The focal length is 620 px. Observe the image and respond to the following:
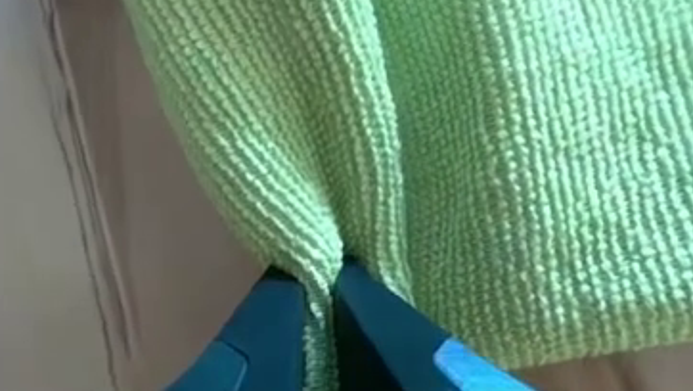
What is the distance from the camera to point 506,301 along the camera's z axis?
108 millimetres

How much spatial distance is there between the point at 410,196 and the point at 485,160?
1.4 cm

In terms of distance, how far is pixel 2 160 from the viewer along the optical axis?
11.5 centimetres

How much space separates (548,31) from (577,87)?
0.035ft

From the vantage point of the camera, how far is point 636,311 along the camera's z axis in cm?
10.8

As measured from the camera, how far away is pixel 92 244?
0.11 metres

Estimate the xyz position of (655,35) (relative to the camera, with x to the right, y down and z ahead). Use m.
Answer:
(0.052, -0.027, 0.112)

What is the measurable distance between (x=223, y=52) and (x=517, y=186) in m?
0.06

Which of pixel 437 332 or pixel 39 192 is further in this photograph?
pixel 39 192

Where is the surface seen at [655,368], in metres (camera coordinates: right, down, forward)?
(0.050, 0.029, 0.110)

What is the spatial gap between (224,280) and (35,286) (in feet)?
0.13

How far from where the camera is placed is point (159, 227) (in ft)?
0.37

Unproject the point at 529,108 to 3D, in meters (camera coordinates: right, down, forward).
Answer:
(0.030, -0.015, 0.109)

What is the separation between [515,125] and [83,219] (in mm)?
81

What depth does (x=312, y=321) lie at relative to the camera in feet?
0.29

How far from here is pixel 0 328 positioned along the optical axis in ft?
0.38

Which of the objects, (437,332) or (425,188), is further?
(425,188)

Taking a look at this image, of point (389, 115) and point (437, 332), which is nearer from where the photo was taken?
point (437, 332)

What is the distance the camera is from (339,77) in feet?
0.35

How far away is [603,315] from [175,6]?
8.9cm

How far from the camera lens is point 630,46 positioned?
0.11 meters
